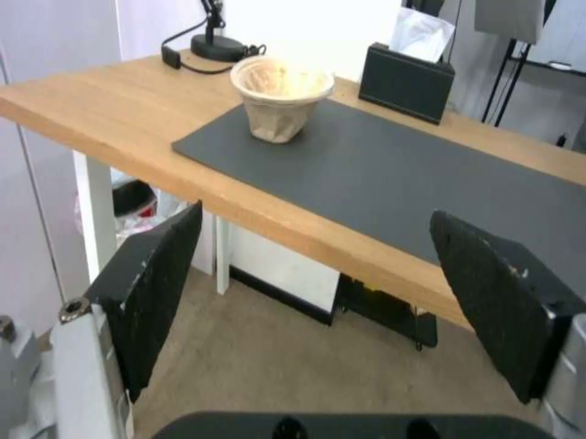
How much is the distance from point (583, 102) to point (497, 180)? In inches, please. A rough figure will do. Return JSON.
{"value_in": 112}
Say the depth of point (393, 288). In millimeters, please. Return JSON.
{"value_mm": 280}
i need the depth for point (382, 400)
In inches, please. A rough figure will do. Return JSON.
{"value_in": 43}
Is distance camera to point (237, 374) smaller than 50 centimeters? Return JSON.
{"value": false}
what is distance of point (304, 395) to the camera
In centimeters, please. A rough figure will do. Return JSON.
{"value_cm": 107}
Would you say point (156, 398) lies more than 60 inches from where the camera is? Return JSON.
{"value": false}
